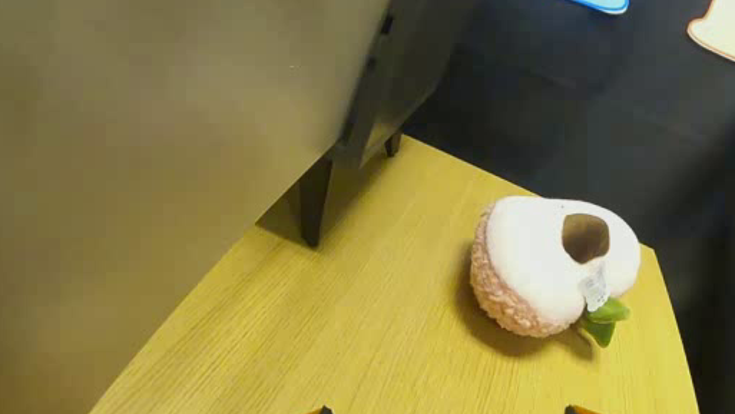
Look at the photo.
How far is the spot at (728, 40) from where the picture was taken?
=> 57.0 centimetres.
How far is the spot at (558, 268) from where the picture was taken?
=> 35.2 centimetres.
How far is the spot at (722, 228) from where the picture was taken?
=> 67.4 centimetres.
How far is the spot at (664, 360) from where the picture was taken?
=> 40.3 centimetres.
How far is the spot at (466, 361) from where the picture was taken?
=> 34.8 centimetres.
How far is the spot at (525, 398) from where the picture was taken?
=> 32.4 centimetres.
